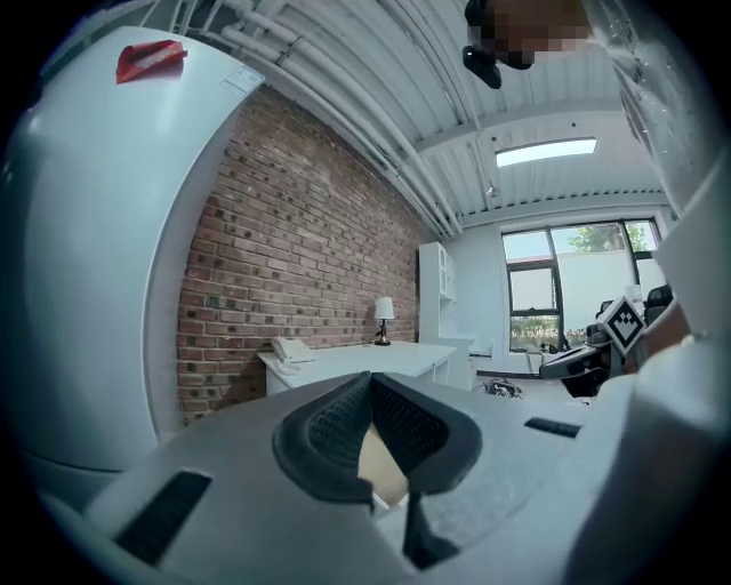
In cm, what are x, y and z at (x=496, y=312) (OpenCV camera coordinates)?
(212.9, 38.0, 245.9)

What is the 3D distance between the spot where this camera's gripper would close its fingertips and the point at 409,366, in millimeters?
742

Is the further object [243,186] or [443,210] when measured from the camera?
[443,210]

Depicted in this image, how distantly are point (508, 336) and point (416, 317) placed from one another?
173.3 cm

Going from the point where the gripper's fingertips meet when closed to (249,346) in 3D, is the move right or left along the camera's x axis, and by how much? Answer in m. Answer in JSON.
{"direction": "left", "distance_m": 0.576}

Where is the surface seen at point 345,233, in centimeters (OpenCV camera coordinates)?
(-16.6, -42.2, 125.9)

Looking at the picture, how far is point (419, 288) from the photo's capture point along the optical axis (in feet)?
7.268

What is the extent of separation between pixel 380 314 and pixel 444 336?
1031 mm

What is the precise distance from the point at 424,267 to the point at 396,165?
1.258 meters

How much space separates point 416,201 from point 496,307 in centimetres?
212.6

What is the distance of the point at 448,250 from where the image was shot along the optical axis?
10.039 feet

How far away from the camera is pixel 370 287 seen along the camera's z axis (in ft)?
4.752

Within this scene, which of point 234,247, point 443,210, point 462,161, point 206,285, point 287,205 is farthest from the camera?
point 443,210

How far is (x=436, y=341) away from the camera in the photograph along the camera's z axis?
72.09 inches

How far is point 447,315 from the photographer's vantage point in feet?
7.744

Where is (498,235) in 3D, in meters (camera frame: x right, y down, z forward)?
(2.347, -0.963, 2.587)

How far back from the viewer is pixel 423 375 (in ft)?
3.282

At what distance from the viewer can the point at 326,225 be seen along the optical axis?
1.118 metres

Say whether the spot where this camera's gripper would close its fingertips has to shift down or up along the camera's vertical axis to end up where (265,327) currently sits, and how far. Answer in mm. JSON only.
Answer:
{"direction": "down", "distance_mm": 138}

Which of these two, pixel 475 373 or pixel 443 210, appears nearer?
pixel 475 373

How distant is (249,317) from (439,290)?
72.42 inches

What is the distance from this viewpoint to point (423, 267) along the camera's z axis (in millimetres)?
2065

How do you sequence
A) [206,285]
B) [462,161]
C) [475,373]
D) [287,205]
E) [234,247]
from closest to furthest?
[206,285] < [234,247] < [287,205] < [462,161] < [475,373]

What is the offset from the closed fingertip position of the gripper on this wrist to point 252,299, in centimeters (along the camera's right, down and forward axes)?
(-56.5, -0.3, 64.0)

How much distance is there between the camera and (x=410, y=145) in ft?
4.343

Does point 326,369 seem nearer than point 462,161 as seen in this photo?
Yes

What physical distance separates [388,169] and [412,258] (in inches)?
42.91
